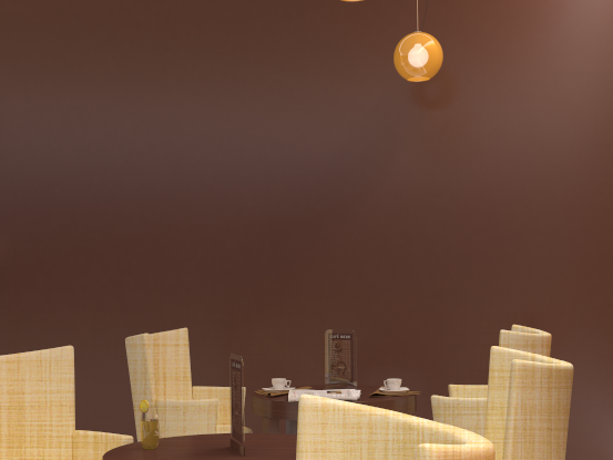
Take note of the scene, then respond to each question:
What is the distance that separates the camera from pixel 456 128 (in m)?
6.58

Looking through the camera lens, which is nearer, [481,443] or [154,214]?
[481,443]

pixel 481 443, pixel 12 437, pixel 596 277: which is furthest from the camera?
pixel 596 277

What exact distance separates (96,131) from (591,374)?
3.69 metres

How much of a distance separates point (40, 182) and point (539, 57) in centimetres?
345

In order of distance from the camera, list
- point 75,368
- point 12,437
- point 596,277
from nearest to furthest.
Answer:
1. point 12,437
2. point 596,277
3. point 75,368

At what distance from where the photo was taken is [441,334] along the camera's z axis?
6.53 meters

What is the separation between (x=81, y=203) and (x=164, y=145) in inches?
27.8

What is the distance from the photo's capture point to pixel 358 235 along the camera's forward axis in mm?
6675

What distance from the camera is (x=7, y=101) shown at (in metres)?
6.83

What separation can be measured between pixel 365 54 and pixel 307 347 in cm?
201

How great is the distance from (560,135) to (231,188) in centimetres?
220

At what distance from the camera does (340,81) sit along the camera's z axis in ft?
22.2

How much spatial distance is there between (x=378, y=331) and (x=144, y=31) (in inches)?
104

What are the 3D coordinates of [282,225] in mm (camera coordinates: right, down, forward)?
(-168, -28, 6760)

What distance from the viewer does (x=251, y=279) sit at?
6.76 meters

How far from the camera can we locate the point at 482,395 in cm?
555

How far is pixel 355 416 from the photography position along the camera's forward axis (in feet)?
6.38

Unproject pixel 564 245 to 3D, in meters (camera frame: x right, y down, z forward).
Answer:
(1.65, 0.10, 6.38)

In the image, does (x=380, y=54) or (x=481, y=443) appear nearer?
(x=481, y=443)

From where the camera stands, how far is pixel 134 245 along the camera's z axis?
22.4 feet

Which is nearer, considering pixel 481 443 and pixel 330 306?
pixel 481 443

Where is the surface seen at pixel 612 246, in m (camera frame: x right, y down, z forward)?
(1.93, 0.11, 6.30)
